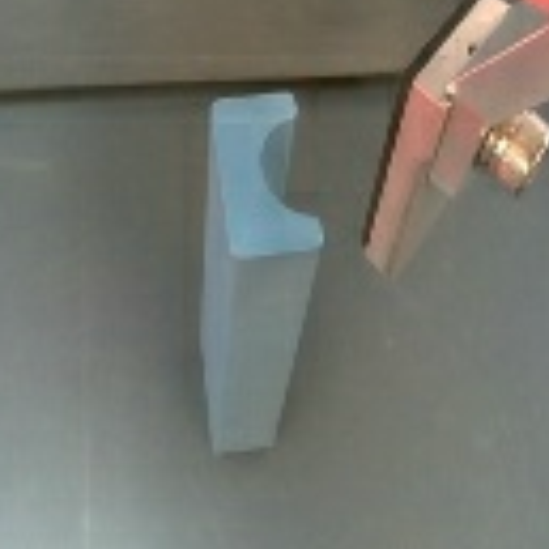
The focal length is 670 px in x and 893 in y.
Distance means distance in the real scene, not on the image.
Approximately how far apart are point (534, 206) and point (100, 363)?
0.639 feet

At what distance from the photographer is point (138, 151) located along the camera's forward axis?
0.959 feet

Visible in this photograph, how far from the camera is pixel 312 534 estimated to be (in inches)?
9.34

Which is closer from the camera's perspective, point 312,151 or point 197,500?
point 197,500

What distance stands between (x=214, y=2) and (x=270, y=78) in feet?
0.122

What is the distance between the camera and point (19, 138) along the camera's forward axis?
0.287m

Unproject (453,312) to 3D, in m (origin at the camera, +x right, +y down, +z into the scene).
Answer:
(0.071, 0.011, 0.279)

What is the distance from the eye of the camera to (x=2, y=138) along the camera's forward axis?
0.286m

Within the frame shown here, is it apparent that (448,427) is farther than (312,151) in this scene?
No

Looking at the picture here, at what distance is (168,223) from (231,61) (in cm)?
6.7

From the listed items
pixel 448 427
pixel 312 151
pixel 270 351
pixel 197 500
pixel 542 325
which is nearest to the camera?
pixel 270 351

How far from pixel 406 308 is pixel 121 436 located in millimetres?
119

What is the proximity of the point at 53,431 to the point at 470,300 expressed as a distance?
0.169 metres

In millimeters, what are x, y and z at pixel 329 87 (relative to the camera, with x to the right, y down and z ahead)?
(26, -68, 320)

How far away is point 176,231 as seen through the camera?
0.911 ft

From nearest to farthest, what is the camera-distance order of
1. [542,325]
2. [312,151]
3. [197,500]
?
[197,500], [542,325], [312,151]

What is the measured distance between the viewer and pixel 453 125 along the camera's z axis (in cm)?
11.5

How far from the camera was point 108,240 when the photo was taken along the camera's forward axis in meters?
0.272

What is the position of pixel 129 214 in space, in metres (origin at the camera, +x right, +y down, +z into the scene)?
(-0.062, -0.019, 0.279)

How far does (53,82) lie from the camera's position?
0.290 m

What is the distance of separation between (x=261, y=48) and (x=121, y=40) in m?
0.065

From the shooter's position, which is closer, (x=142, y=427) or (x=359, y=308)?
(x=142, y=427)

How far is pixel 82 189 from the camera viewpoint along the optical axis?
0.920 ft
